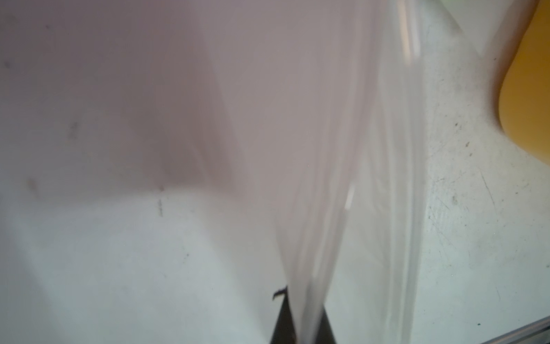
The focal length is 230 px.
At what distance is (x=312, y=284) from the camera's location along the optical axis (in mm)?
170

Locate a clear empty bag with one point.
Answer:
[307, 167]

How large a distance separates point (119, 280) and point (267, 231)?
86 mm

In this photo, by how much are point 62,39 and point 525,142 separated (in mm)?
276

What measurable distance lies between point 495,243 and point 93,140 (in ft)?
1.016

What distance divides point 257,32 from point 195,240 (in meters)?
0.114

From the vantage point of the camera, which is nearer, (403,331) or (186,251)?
(186,251)

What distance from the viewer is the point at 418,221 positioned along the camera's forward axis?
0.570 feet

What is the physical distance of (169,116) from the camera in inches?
4.79

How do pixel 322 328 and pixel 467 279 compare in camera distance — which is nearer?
pixel 322 328

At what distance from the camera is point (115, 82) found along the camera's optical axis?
114mm

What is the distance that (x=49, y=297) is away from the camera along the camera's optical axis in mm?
141

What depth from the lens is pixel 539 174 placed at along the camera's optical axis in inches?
7.17

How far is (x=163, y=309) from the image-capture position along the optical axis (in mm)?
157

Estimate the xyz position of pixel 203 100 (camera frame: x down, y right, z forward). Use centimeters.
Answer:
(-3.5, -3.6, 12.2)

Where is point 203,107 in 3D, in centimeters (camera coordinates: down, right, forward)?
(-3.1, -3.6, 12.3)

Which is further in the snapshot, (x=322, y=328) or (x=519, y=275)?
(x=519, y=275)

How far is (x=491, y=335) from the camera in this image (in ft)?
0.794
